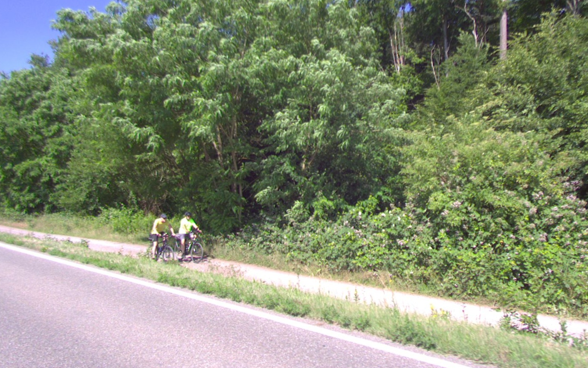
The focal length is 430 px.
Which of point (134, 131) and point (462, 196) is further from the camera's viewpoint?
point (134, 131)

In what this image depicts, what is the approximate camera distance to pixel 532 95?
15.0m

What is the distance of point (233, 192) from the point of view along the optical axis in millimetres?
18780

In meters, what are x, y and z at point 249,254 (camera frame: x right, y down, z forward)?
(-1.58, 2.48, 15.56)

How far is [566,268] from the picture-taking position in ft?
31.6

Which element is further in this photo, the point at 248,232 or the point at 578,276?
the point at 248,232

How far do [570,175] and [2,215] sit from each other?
4456cm

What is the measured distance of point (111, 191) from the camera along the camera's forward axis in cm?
3093

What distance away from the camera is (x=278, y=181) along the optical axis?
16.3m

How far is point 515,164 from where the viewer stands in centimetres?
1153

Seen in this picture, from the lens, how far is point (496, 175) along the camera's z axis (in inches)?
458

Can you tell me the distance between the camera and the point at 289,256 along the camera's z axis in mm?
14926

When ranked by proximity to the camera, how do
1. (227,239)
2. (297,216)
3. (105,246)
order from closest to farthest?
(297,216) → (227,239) → (105,246)

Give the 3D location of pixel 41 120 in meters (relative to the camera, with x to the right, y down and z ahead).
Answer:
(-19.72, -4.85, 35.39)

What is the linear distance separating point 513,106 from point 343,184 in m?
6.96

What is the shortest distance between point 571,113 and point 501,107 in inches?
110

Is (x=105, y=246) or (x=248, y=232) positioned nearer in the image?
(x=248, y=232)

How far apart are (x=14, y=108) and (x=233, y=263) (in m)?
33.2

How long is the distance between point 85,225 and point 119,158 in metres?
13.1

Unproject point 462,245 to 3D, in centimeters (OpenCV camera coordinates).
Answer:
(471, 168, 1153)

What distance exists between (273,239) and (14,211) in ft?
110

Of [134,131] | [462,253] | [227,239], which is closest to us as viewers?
[462,253]

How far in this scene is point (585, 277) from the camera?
882 cm
